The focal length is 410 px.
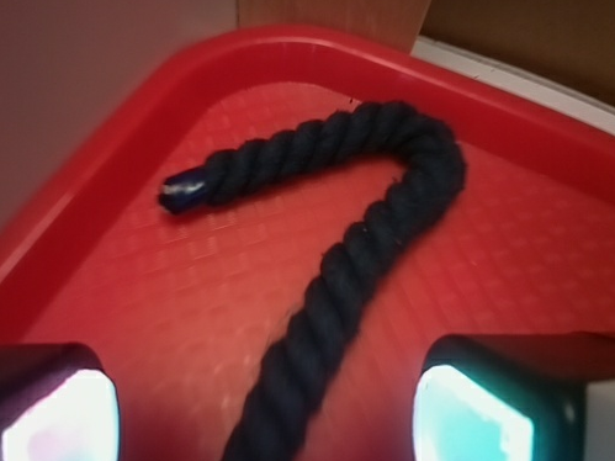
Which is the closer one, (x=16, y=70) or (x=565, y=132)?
(x=16, y=70)

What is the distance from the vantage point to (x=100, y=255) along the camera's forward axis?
0.125m

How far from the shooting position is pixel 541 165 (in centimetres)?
15.5

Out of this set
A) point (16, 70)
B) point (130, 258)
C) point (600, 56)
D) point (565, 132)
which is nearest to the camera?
point (16, 70)

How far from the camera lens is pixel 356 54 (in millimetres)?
155

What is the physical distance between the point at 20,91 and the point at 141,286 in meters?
0.067

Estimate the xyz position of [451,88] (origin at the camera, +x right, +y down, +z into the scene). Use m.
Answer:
(0.052, -0.051, 0.151)

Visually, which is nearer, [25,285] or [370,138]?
[25,285]

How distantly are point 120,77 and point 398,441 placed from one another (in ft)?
0.469

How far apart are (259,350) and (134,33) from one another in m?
0.114

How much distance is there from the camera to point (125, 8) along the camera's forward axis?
12.4cm

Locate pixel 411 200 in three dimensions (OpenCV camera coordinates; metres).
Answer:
(0.033, -0.010, 0.133)

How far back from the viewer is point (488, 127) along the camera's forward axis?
6.06 inches

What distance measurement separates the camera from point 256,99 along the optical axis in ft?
0.528

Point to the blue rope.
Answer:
(360, 245)

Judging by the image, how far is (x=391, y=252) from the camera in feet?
0.416

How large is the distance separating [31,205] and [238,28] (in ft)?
0.376

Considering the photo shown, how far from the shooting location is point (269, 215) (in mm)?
138
